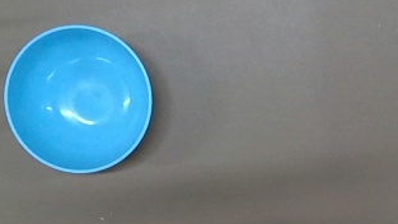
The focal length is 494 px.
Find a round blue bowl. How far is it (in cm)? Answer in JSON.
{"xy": [79, 98], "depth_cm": 48.6}
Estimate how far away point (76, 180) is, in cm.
50.7
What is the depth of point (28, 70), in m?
0.455
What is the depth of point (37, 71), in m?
0.462
